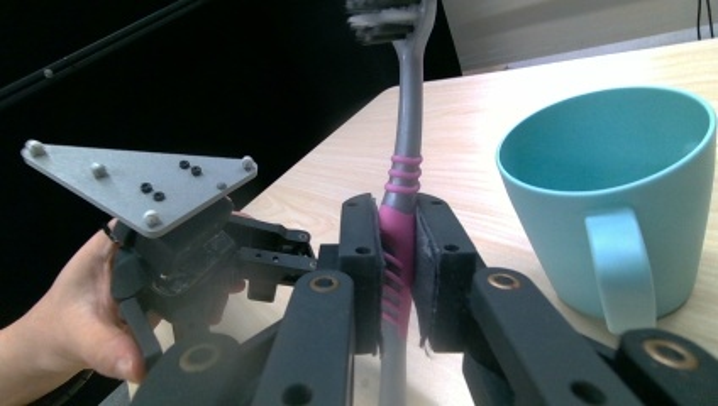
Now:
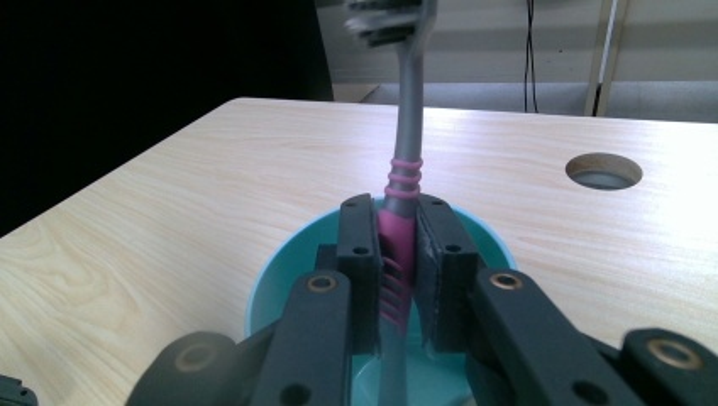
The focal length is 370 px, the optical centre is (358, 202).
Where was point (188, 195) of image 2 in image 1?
[373, 161]
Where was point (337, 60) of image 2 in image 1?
[463, 46]
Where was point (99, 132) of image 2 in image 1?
[270, 140]
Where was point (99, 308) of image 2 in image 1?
[331, 237]
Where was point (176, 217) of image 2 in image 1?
[369, 176]
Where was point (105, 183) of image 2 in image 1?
[304, 164]
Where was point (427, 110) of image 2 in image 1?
[584, 61]
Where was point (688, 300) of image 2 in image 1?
out of view
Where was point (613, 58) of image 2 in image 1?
out of view
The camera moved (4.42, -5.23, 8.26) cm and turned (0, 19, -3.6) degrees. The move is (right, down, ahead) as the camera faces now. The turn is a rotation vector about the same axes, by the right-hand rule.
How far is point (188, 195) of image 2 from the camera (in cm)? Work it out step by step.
In image 1: (373, 161)
Lens distortion: small
Without the rotation = (373, 161) rotated by (0, -19, 3.6) degrees = (250, 156)
Disparity in x = 250 − 188 = 62 px
Pixels from centre = 250 − 358 = -108 px
Depth = (focal length × move right − pixels from centre × move ahead) / disparity = (370 × 4.42 − (-108) × 8.26) / 62 = (1635.4 − (-892.08)) / 62 = 2527.48 / 62 = 40.8 cm
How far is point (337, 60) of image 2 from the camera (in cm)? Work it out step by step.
In image 1: (463, 46)
Lens distortion: small
Without the rotation = (463, 46) rotated by (0, -19, 3.6) degrees = (347, 55)
Disparity in x = 347 − 337 = 10 px
Pixels from centre = 347 − 358 = -11 px
Depth = (focal length × move right − pixels from centre × move ahead) / disparity = (370 × 4.42 − (-11) × 8.26) / 10 = (1635.4 − (-90.86)) / 10 = 1726.26 / 10 = 172.6 cm
